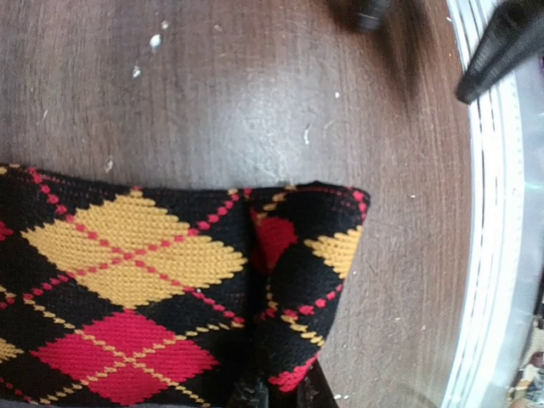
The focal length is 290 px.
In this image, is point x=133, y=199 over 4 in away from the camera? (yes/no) No.
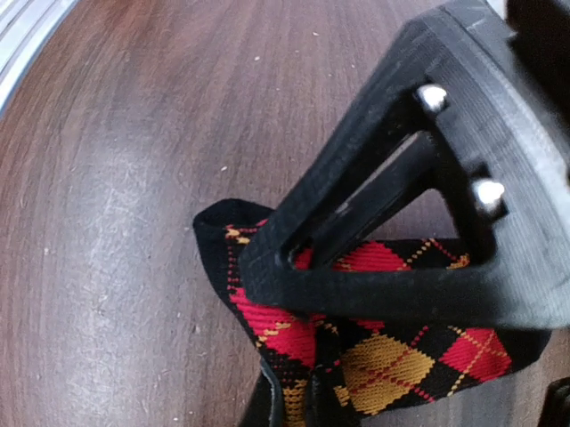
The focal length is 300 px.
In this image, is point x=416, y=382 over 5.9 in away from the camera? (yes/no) No.
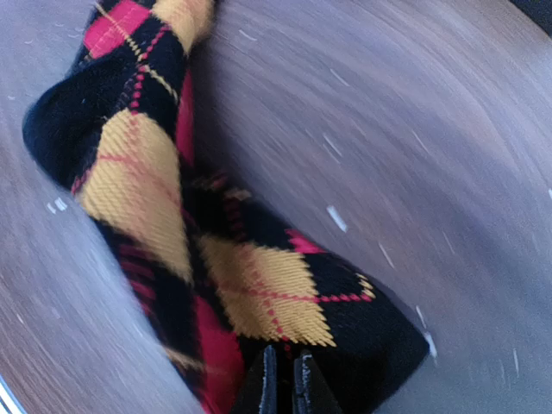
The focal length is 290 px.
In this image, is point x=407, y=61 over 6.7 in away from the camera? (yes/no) No.
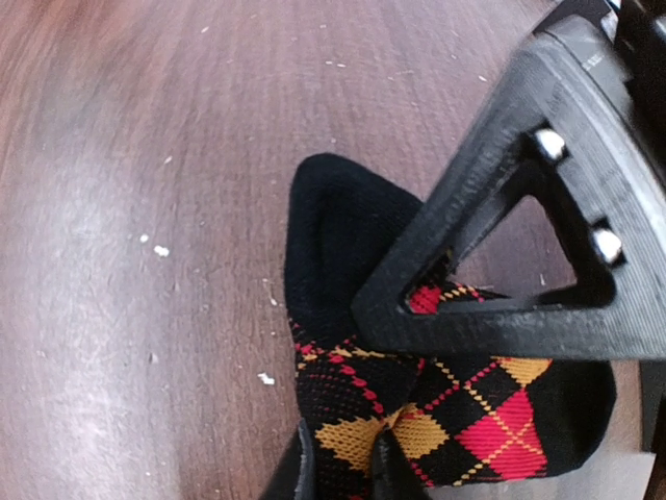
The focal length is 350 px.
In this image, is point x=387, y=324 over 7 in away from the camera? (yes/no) No.
